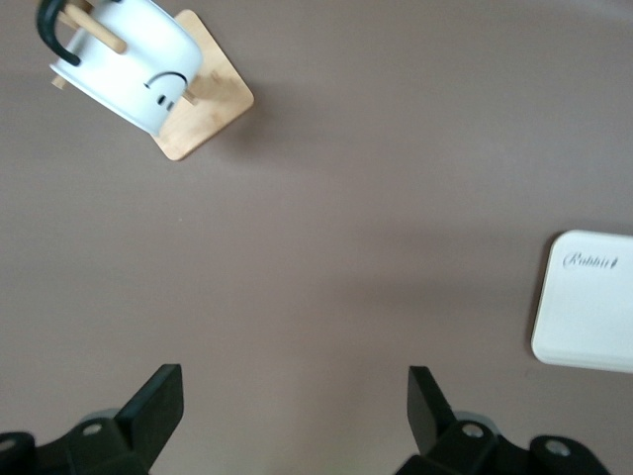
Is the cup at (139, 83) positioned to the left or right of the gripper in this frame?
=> left
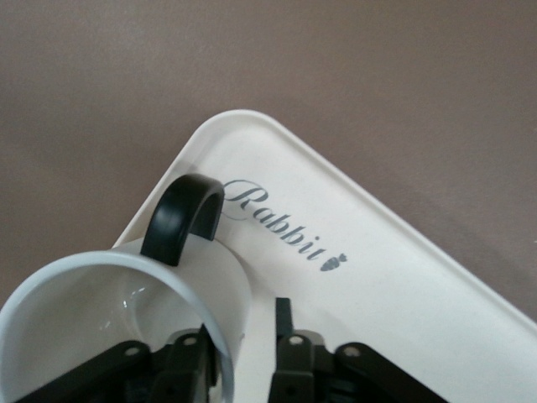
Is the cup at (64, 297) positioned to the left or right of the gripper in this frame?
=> left
